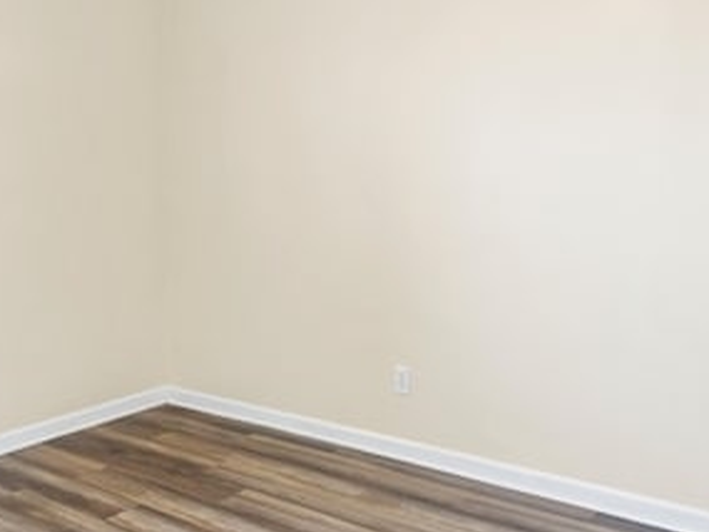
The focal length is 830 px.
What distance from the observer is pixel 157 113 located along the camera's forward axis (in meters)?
4.73

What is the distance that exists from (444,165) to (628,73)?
35.5 inches

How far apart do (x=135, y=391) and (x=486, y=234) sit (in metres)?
2.29

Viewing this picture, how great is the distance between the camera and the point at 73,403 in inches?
174

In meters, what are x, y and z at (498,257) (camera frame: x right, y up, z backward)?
(0.63, 0.05, -3.66)

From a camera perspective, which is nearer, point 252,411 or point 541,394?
point 541,394

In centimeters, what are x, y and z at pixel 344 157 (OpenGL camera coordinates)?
(-5, 55, -409)

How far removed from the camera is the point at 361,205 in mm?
4048

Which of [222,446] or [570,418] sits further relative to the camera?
[222,446]

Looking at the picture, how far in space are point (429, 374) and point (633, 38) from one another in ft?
5.69

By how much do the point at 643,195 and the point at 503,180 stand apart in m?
0.59

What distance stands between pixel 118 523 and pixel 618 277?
2.20 m

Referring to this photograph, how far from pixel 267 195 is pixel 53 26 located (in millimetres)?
1406

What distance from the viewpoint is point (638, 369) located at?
3375 mm

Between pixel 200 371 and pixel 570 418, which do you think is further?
pixel 200 371

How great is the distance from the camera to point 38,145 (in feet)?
13.4

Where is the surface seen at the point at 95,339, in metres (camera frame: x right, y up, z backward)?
(-1.41, -0.39, -4.51)

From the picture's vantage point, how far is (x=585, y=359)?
3493 mm

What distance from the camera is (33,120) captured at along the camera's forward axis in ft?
13.2

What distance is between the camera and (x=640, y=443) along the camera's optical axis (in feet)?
11.2

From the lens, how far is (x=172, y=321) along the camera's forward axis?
4.86m
